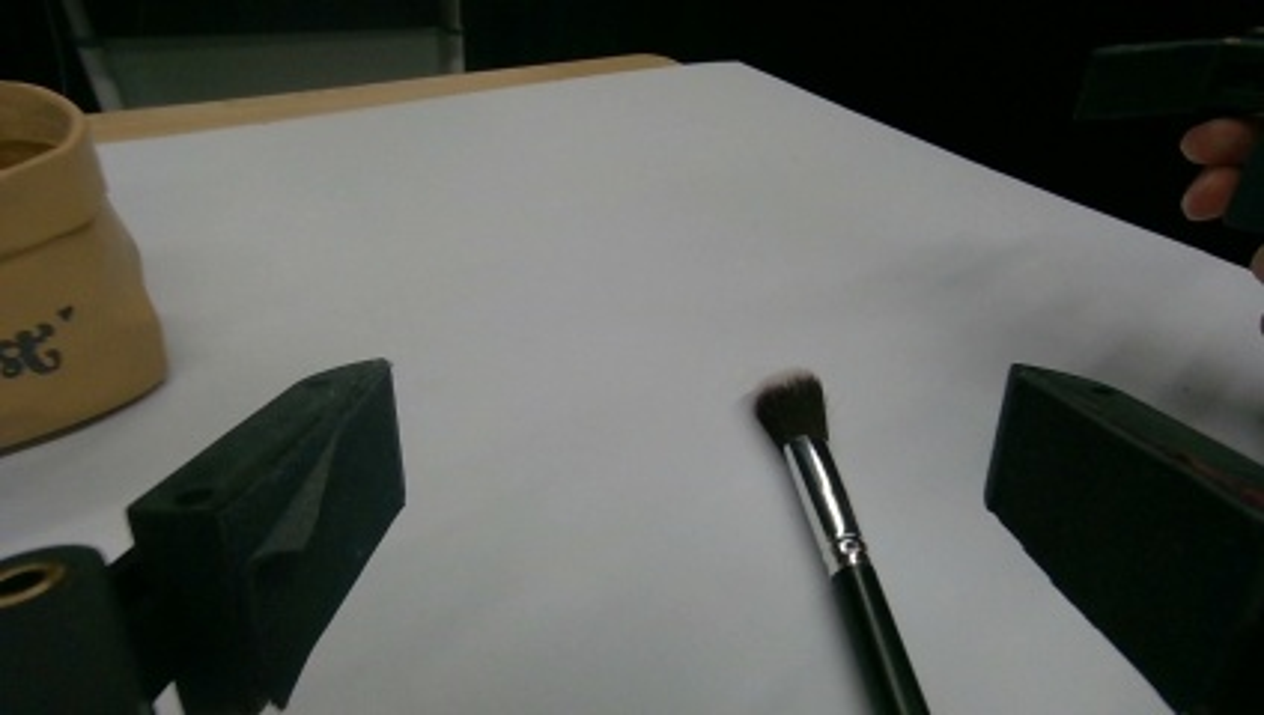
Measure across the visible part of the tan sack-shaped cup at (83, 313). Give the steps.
Actual span ≈ 8.2 cm
Edge pixels: (83, 120), (83, 421)
Span in pixels = 421 − 120 = 301 px
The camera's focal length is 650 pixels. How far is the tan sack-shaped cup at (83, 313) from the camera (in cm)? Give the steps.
Depth = focal length × actual span ÷ span in pixels = 650 × 8.2 ÷ 301 = 17.7 cm
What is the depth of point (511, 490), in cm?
18.9
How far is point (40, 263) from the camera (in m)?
0.157
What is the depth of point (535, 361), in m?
0.234
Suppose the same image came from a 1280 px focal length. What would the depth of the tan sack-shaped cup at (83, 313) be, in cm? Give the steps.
Depth = focal length × actual span ÷ span in pixels = 1280 × 8.2 ÷ 301 = 34.9 cm
